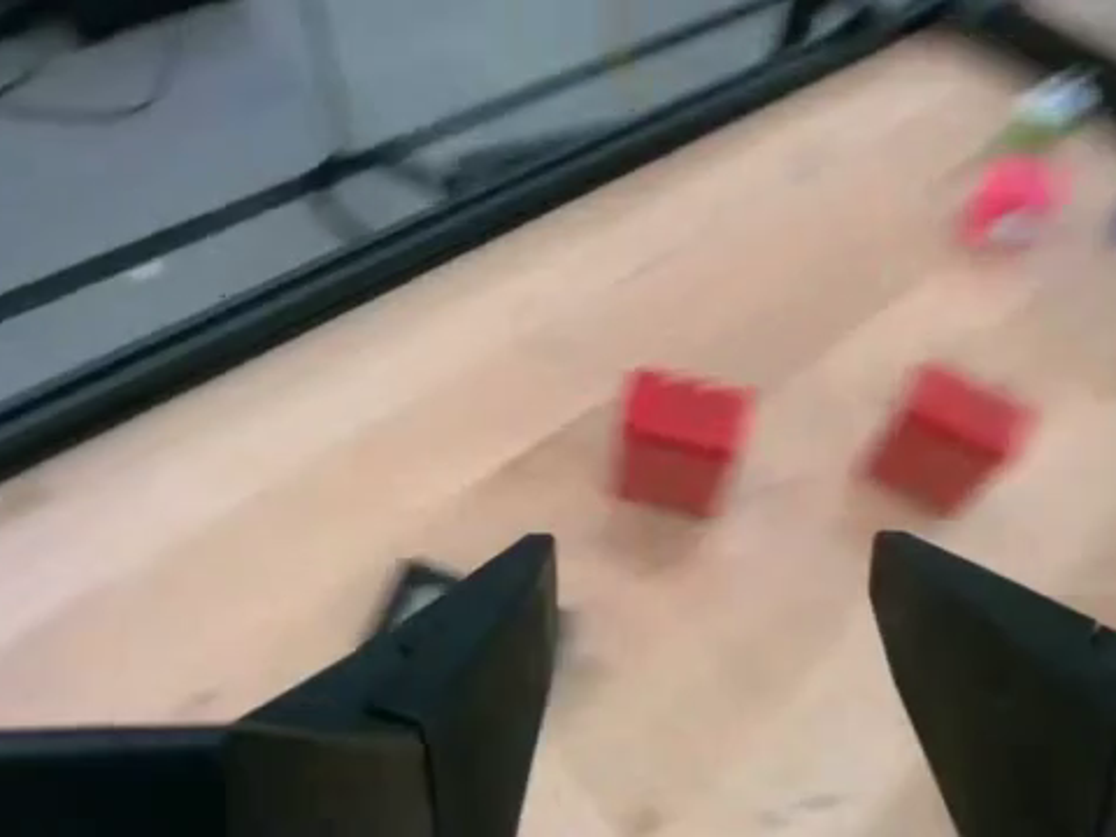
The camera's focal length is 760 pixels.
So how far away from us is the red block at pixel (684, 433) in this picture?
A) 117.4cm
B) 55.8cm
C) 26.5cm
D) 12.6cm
C

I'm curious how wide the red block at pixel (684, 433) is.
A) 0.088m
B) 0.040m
B

